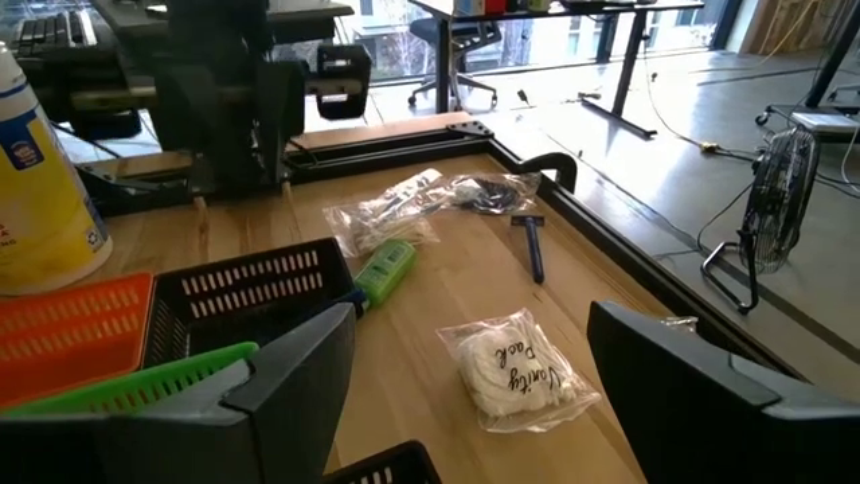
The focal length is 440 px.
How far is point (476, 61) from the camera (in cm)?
359.2
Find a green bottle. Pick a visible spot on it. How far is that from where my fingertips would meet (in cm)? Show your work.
Where the fingertips would meet: at (481, 316), depth ≈ 10.9 cm
Green bottle: at (390, 264), depth ≈ 42.4 cm
Forward = object depth − fingertip depth = 42.4 − 10.9 = 31.5 cm
Right of the fingertips ≈ -5.8 cm
Down from the fingertips ≈ 0.3 cm
Straight-line distance = √(forward² + right² + down²) = √(31.5² + (-5.8)² + 0.3²) = 32.0 cm
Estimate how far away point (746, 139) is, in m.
2.889
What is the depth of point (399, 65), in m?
3.438
